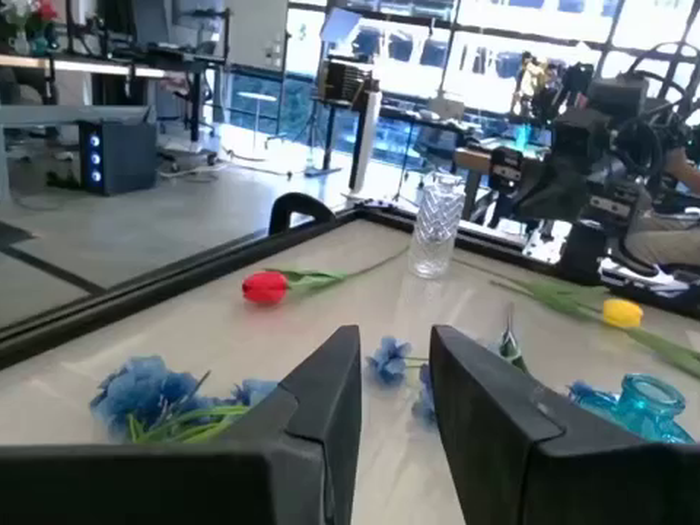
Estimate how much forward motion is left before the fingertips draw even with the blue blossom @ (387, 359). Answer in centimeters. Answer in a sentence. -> The remaining forward travel before the fingers are even with the blue blossom @ (387, 359) is 26.9 cm.
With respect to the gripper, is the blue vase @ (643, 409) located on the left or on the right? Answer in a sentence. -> Horizontally, the blue vase @ (643, 409) is offset from the gripper to the right.
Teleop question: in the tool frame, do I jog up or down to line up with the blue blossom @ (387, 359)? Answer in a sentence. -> In the end effector's frame, the vertical direction toward the blue blossom @ (387, 359) is down.
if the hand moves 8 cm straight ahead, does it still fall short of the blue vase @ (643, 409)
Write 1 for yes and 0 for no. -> 1
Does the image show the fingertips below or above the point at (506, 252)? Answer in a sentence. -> In the image, the fingertips are below the point at (506, 252).
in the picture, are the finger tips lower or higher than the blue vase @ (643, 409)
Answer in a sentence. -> In the picture, the finger tips appear higher than the blue vase @ (643, 409).
